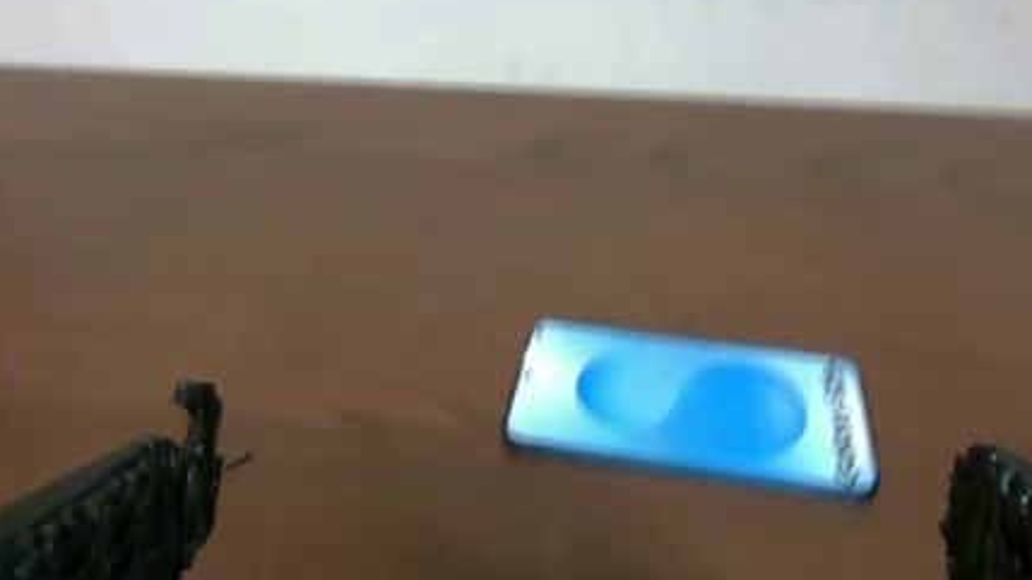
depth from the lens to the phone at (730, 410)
The depth is 34.9 centimetres.

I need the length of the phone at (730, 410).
Somewhere around 15.8 centimetres.

